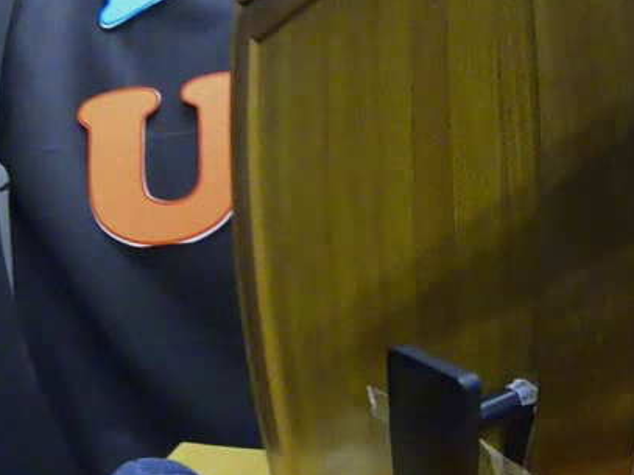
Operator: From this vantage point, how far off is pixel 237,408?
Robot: 0.75 metres
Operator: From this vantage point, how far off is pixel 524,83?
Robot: 0.12 metres
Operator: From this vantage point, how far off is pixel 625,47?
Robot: 0.09 metres
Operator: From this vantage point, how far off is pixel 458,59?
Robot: 0.14 metres
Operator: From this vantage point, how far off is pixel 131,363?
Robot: 0.76 metres
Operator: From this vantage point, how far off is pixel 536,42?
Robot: 0.12 metres
